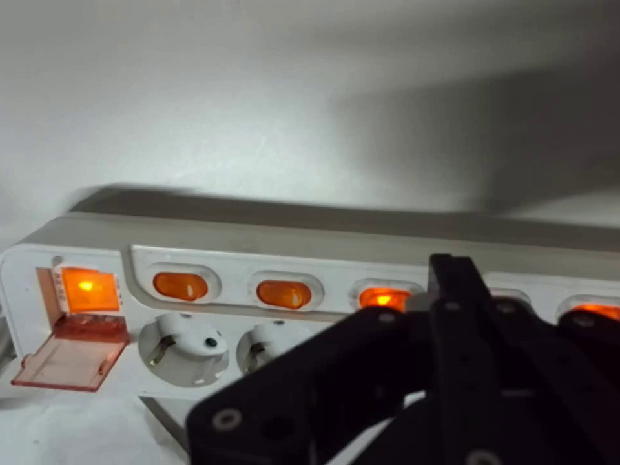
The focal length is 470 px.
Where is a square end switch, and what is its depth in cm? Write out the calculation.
Location: (90, 289)
Opposite edges: (61, 289), (117, 289)
Size in pixels = 117 - 61 = 56 px
Physical size ≈ 2.3 cm
Depth = focal length × physical size / size in pixels = 470 × 2.3 / 56 = 19.3 cm
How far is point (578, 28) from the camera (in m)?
0.178
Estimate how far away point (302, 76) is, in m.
0.189
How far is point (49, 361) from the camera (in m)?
0.189
